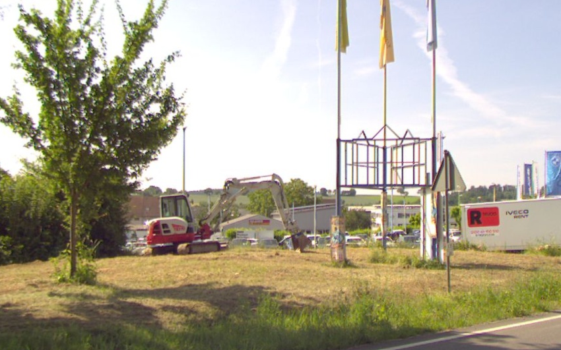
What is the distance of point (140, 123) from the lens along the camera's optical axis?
42.6ft

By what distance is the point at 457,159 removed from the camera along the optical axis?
501 inches

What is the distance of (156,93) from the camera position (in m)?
13.0

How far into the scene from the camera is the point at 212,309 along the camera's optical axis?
11.1 m

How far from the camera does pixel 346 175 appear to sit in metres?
23.3

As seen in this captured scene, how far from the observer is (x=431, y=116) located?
74.0ft

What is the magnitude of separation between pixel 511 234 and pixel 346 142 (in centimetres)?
1680

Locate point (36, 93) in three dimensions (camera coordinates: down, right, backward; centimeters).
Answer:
(-174, -544, -1454)

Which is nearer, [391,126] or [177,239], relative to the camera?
[391,126]

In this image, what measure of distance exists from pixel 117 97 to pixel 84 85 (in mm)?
1162

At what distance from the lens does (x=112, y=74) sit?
42.2 ft

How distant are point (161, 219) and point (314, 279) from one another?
1195 cm

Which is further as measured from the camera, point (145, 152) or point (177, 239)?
point (177, 239)

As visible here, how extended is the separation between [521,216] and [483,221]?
207 centimetres

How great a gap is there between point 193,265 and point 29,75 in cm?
610

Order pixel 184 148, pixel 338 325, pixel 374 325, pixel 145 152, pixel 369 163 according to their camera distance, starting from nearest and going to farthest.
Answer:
pixel 338 325, pixel 374 325, pixel 145 152, pixel 369 163, pixel 184 148

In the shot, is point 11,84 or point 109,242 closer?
point 11,84

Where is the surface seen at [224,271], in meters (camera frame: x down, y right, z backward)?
(2.27, -1.38, -15.81)

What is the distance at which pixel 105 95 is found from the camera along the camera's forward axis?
44.7ft

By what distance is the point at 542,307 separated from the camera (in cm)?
1197

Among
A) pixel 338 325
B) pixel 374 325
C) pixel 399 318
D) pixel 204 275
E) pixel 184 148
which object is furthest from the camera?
pixel 184 148

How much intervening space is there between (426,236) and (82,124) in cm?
1356

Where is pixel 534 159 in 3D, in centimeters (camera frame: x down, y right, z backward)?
(-139, 2531, -6676)
